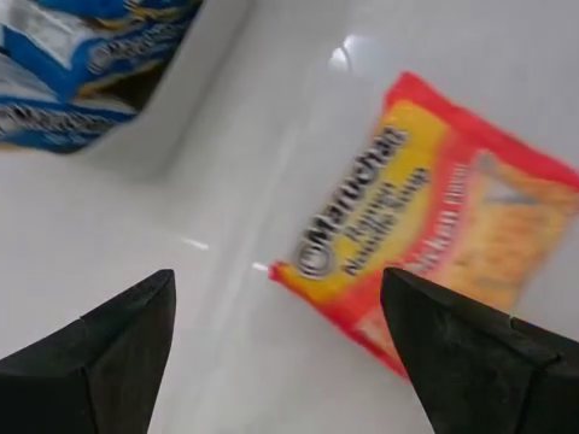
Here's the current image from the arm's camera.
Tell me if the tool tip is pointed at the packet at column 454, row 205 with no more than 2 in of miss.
No

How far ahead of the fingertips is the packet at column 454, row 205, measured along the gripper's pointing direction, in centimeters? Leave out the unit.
9.6

